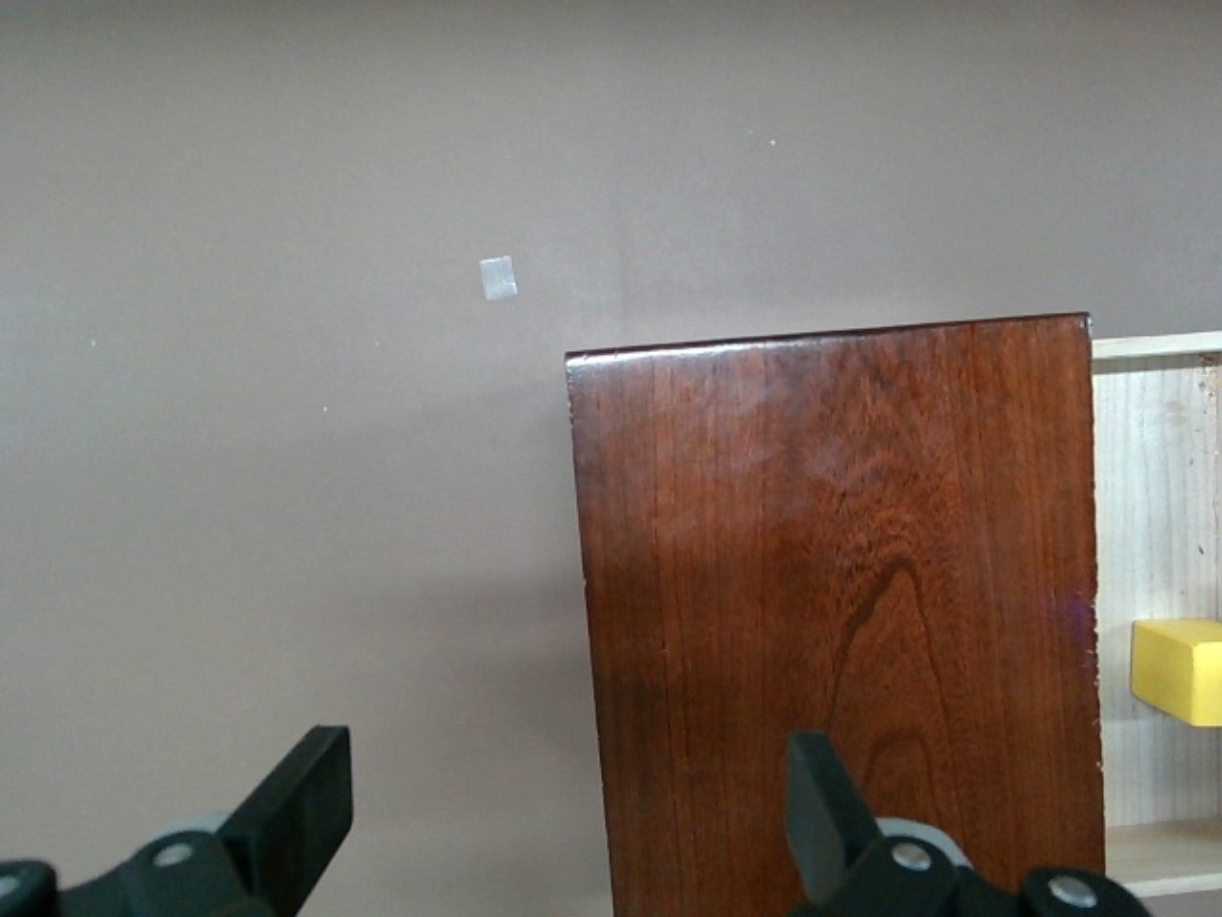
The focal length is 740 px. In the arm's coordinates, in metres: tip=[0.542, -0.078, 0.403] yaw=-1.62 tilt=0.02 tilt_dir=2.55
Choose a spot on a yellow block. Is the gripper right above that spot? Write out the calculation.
Yellow block: pixel (1177, 654)
Where the gripper would land: (601, 549)
Error right in the picture ≈ 0.335 m
Error up in the picture ≈ -0.082 m
Picture right, in the arm's axes = (cos(yaw), sin(yaw)) = (cos(-1.62), sin(-1.62)) = (-0.049, -0.999)
Picture up, in the arm's axes = (-sin(yaw), cos(yaw)) = (0.999, -0.049)
Move = error right × picture right + error up × picture up = 0.335 × (-0.049, -0.999) + (-0.082) × (0.999, -0.049) = (-0.098, -0.331) m
Target = tip + move = (0.542, -0.078) + (-0.098, -0.331) = (0.444, -0.409) m
Length of the move = √((-0.098)² + (-0.331)²) = 0.345 m
Lined up (within 0.02 m)? 0.345 ≥ 0.02, so no
